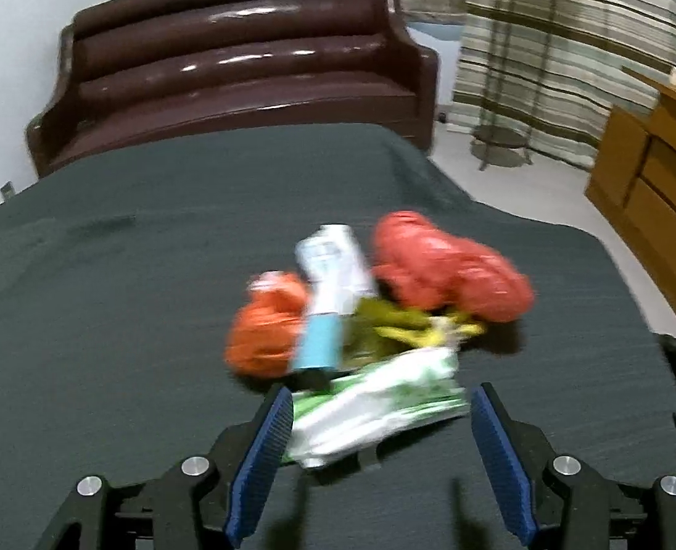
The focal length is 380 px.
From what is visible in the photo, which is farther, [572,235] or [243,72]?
[243,72]

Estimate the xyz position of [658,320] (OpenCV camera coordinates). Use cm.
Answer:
(104.0, 13.3, 91.6)

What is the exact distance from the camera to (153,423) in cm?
16.2

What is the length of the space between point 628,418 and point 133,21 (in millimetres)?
2303

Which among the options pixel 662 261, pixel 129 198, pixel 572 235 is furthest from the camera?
pixel 662 261

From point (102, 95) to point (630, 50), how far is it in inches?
102.60

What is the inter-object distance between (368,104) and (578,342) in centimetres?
156.4

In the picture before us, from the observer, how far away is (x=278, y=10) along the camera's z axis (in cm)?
163.2

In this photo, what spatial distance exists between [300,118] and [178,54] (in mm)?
864

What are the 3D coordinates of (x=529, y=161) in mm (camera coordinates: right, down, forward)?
(992, -618, 1771)

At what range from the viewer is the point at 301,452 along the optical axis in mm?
137

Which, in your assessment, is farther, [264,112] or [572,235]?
[264,112]

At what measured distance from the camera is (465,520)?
0.124m

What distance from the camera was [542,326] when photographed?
0.655 feet

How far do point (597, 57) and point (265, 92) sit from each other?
1.622 meters

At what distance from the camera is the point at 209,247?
26.5 cm

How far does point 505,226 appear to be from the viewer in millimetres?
278

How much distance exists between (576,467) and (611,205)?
1684 millimetres

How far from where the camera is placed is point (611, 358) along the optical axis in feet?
0.576

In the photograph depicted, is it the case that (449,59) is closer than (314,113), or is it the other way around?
(314,113)

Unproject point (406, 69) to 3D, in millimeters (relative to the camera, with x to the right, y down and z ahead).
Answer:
(293, -974, 1594)

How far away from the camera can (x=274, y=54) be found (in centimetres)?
168.3

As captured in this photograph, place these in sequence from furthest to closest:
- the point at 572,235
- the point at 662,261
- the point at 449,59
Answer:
the point at 449,59, the point at 662,261, the point at 572,235
